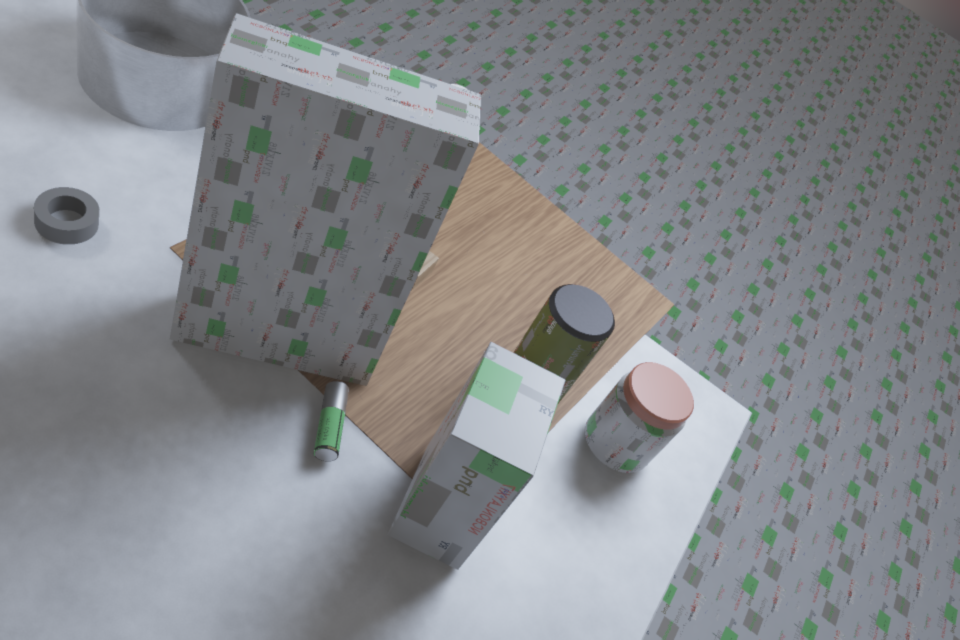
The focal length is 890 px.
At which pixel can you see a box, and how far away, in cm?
(315,200), 64.8 cm

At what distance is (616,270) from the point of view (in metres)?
1.051

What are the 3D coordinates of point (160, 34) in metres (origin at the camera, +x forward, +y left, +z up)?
(1.020, 0.367, 0.328)

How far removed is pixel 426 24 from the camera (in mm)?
2850

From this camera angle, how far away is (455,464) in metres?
0.639

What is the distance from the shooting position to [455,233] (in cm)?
99.1

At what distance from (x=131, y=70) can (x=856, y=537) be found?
6.285ft

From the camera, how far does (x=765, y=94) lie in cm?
339.6

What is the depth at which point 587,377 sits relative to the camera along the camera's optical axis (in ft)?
3.035

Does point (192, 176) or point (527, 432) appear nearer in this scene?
point (527, 432)

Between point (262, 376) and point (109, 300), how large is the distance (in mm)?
149

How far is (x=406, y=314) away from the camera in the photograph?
0.890 m

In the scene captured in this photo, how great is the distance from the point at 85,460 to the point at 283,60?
1.126 feet

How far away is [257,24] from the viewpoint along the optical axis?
23.64 inches

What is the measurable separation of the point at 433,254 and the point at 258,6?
1959mm

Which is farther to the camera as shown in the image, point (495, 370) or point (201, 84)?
point (201, 84)

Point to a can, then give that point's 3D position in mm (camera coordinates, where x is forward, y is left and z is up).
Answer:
(567, 332), at (785, -77, -11)

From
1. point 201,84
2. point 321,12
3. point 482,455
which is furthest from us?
point 321,12

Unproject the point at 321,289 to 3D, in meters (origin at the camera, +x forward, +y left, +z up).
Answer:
(0.720, 0.129, 0.025)
